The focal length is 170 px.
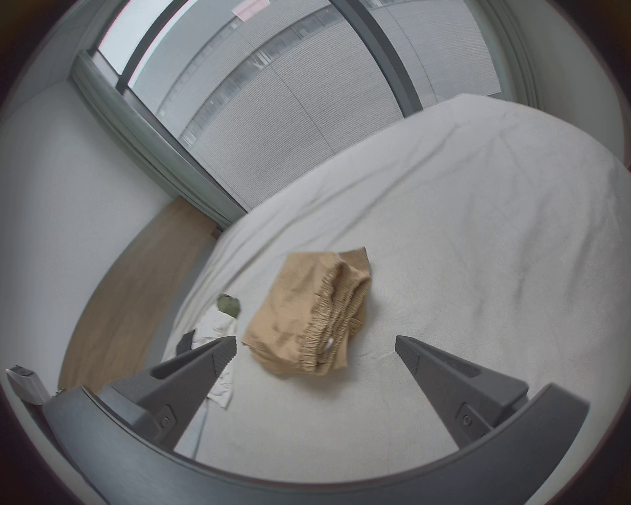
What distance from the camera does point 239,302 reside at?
1.590 ft

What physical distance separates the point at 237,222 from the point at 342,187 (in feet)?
3.094

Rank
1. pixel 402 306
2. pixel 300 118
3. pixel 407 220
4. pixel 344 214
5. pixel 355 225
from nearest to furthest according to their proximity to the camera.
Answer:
pixel 402 306, pixel 407 220, pixel 355 225, pixel 344 214, pixel 300 118

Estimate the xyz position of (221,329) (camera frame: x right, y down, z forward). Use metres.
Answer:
(-0.259, 0.211, 0.411)

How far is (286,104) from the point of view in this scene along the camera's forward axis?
31.58 inches

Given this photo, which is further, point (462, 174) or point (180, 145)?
point (180, 145)

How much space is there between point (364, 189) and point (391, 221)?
0.178m

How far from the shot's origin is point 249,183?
45.17 inches

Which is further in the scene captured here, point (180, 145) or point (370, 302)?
point (180, 145)

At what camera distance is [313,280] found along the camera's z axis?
0.975 ft

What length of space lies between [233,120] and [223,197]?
546 millimetres

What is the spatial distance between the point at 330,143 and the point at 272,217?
625 mm

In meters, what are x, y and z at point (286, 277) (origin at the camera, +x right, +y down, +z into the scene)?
(-0.062, 0.053, 0.371)

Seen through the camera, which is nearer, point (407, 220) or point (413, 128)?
point (407, 220)

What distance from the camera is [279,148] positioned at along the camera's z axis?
3.227 ft

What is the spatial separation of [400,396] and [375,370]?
0.047 m

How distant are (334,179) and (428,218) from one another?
17.75 inches

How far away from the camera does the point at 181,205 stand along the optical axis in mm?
1060

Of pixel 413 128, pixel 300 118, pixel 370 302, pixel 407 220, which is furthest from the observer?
pixel 300 118

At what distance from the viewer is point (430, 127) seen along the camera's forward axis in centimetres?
47.8

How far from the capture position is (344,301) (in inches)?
8.92

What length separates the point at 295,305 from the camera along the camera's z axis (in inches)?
11.22

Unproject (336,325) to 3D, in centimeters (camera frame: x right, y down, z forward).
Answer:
(2.9, 9.6, 21.5)
